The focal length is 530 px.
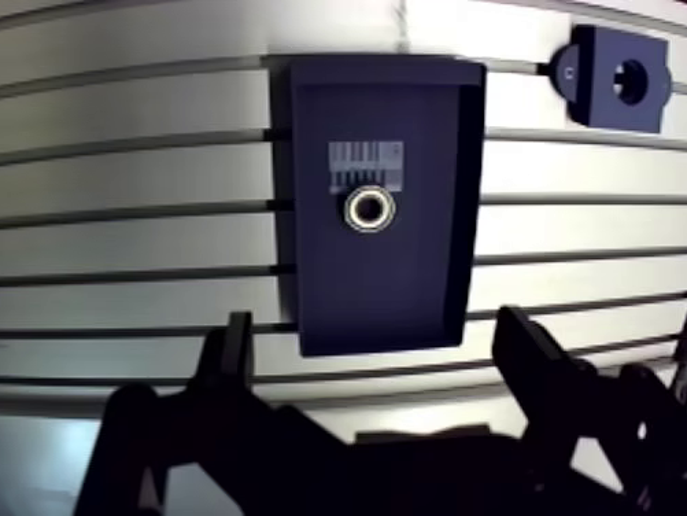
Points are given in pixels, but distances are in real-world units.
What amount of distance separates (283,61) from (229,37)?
0.04m

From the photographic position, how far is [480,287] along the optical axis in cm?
41.6

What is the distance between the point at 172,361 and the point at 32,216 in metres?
0.16

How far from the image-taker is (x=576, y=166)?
1.257 ft

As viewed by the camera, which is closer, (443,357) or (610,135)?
(610,135)

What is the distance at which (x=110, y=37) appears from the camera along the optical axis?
0.30 m

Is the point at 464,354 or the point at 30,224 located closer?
the point at 30,224

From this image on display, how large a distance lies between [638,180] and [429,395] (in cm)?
26.2

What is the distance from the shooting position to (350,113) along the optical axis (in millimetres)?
338

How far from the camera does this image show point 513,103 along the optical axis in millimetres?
356

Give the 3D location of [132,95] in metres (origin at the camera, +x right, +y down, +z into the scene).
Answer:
(-0.138, -0.109, 0.318)

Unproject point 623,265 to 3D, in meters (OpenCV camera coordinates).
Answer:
(0.255, 0.006, 0.429)

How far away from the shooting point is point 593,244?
16.31 inches

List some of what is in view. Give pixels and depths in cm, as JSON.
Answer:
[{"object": "housing", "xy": [620, 78], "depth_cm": 35.8}, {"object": "bearing", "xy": [366, 207], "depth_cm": 36.4}, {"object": "barcode label", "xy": [368, 157], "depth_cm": 35.2}, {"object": "dark rectangular tray", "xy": [462, 233], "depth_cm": 37.6}]

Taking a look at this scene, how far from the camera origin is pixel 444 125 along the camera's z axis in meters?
0.35

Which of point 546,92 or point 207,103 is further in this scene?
point 546,92

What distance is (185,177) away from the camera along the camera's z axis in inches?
13.68

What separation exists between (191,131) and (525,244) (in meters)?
0.27
